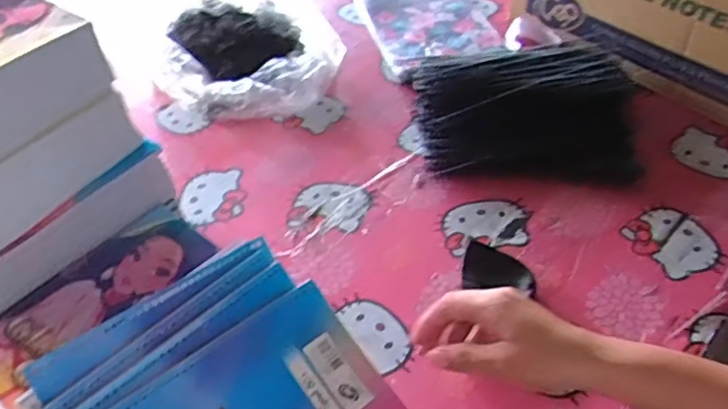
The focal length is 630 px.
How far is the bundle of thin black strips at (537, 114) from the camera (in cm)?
69.3
